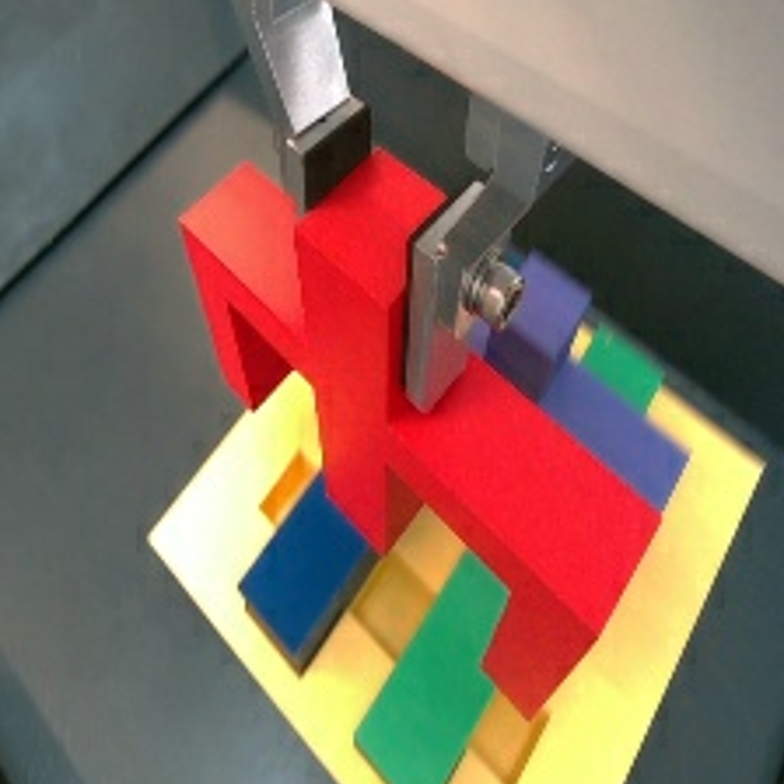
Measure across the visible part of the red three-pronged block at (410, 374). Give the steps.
Actual size ≈ 16.0 cm
Edge pixels: (234, 176), (615, 605)
Apparent size = √((615 - 234)² + (605 - 176)²) = 574 px
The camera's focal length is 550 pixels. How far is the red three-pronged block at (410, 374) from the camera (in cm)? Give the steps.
Distance = focal length × actual size / apparent size = 550 × 16.0 / 574 = 15.3 cm
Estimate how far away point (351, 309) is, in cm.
13.5
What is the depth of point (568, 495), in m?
0.141
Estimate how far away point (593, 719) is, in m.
0.246
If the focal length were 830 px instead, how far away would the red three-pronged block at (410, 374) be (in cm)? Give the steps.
Distance = focal length × actual size / apparent size = 830 × 16.0 / 574 = 23.1 cm
